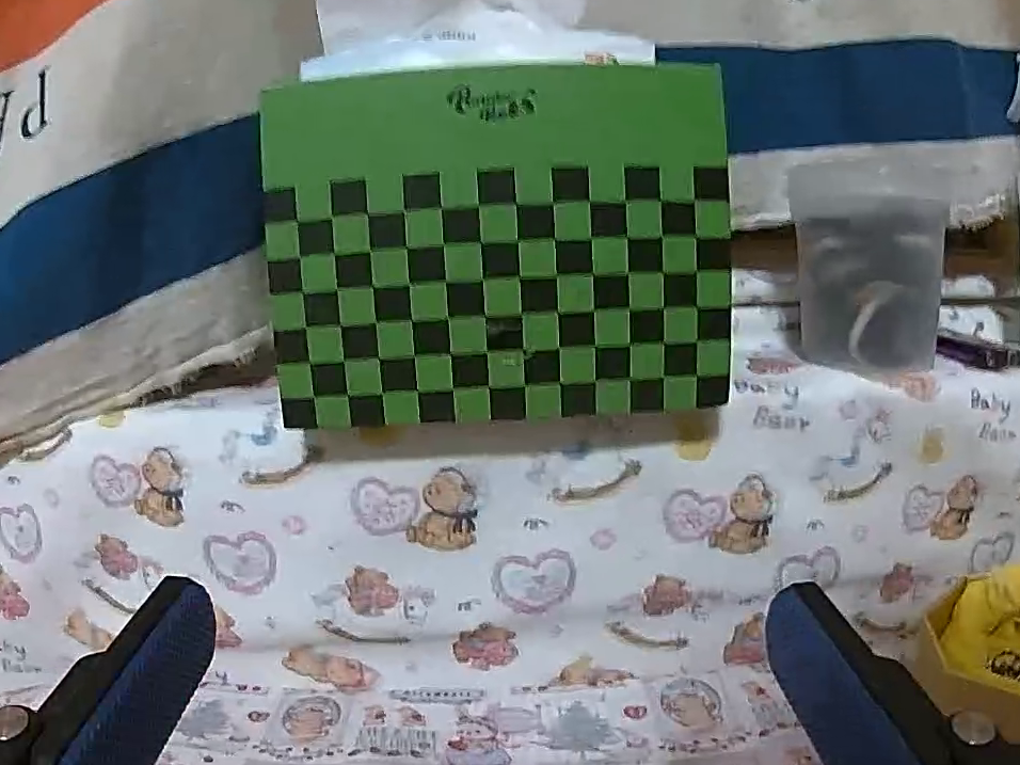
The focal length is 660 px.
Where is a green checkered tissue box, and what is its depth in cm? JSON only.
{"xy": [485, 241], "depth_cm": 22.8}
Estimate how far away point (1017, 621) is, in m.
0.23
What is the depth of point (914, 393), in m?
0.26
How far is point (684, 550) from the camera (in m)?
0.28
